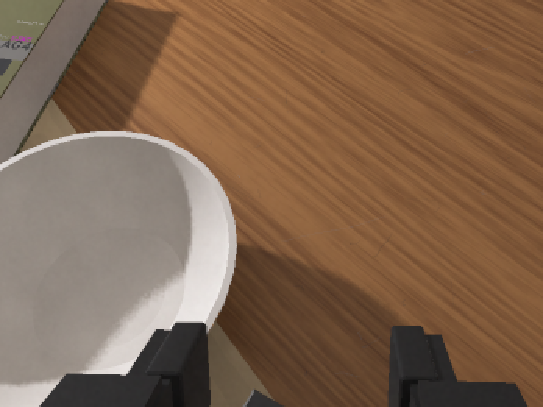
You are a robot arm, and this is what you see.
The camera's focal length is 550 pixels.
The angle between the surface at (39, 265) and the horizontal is 35 degrees.
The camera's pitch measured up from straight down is 32 degrees.
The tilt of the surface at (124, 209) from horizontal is 40 degrees.
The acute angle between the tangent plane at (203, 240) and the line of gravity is 41 degrees.
